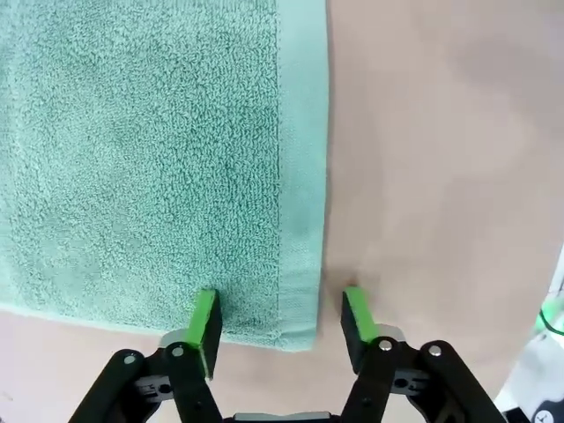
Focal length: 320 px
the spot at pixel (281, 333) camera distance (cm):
16.0
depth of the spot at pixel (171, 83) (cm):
11.8
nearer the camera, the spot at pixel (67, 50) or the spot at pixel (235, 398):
spot at pixel (67, 50)
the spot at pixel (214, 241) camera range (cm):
14.2
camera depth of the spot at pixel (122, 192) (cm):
13.6
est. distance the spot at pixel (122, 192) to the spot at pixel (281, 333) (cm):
10.6
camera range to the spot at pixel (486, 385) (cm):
17.7
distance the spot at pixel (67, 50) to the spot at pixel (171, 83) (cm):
6.1
